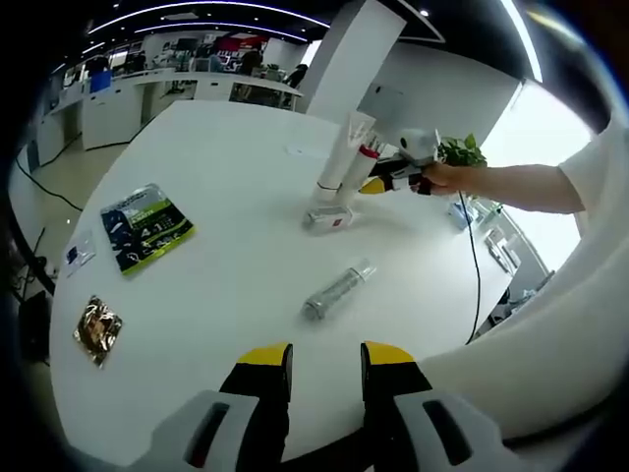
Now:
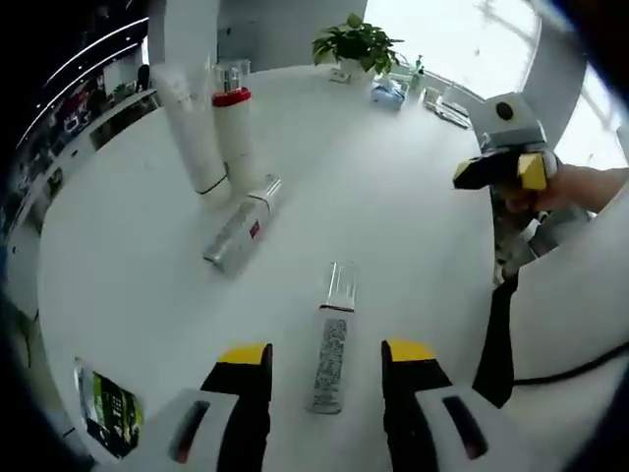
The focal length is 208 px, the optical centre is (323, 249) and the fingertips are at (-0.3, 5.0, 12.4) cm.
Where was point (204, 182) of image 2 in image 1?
[325, 182]
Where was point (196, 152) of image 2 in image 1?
[335, 166]
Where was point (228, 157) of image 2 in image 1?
[346, 182]
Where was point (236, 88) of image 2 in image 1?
[374, 149]
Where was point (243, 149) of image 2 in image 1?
[355, 183]
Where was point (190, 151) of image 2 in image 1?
[334, 161]
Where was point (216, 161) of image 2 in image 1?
[339, 178]
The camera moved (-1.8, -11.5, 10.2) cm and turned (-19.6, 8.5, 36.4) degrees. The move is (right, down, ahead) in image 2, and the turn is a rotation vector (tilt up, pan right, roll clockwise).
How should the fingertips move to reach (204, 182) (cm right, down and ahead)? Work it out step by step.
Same point in image 1: (325, 182)
Lens distortion: too large to triangulate
Estimated depth ≈ 19.1 cm
Right of the camera ≈ -13.0 cm
Down from the camera ≈ -7.3 cm
From the fingertips = (right, down, depth) - fingertips = (-13.0, -7.3, 19.1) - (-0.3, 5.0, 12.4) = (-12.7, -12.3, 6.7) cm
If I closed now, would that point be between the fingertips? no
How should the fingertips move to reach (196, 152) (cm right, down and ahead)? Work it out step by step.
Same point in image 1: (335, 166)
Lens distortion: too large to triangulate
Estimated depth ≈ 15.8 cm
Right of the camera ≈ -12.4 cm
Down from the camera ≈ -9.4 cm
From the fingertips = (right, down, depth) - fingertips = (-12.4, -9.4, 15.8) - (-0.3, 5.0, 12.4) = (-12.1, -14.4, 3.4) cm
If I closed now, would that point be between the fingertips? no
